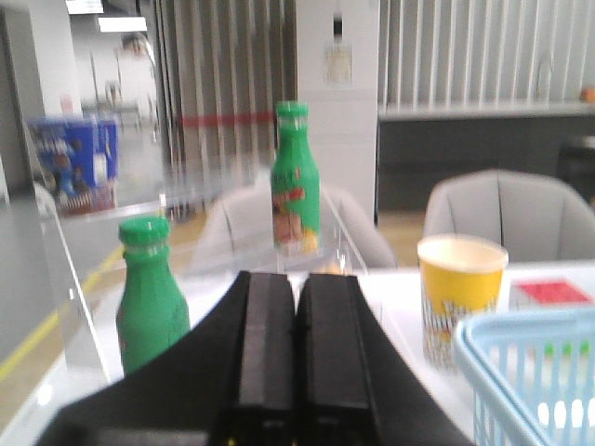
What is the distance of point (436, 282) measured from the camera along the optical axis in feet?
2.051

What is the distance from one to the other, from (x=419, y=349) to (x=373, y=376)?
68.9 centimetres

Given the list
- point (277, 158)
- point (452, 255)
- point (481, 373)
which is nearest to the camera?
point (481, 373)

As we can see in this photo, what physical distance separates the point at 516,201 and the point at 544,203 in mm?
63

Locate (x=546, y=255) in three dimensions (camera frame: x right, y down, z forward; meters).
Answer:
(0.614, 0.130, 1.138)

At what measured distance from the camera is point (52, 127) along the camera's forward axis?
1.488ft

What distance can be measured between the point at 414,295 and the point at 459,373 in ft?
0.797

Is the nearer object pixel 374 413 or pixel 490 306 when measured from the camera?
pixel 374 413

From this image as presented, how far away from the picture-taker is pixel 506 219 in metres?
1.194

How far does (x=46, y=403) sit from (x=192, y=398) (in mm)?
684

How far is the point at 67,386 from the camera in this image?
0.654m

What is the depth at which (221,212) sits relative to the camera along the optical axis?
43.86 inches

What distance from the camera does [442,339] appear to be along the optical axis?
2.130 feet

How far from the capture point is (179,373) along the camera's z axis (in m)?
0.073

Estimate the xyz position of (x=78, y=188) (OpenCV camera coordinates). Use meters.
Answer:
(-0.230, -0.015, 0.481)

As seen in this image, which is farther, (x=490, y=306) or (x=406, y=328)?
(x=406, y=328)

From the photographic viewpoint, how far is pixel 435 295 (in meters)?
0.633

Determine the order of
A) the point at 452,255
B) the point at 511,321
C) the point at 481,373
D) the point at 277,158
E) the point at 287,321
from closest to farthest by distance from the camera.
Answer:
the point at 287,321
the point at 481,373
the point at 511,321
the point at 277,158
the point at 452,255

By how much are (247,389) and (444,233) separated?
3.734 ft

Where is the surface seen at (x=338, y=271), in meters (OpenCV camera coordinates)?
(0.051, 0.087, 0.571)

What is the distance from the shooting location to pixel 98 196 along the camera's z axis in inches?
19.34

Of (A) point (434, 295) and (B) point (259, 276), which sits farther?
(A) point (434, 295)

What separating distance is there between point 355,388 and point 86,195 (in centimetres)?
47.5
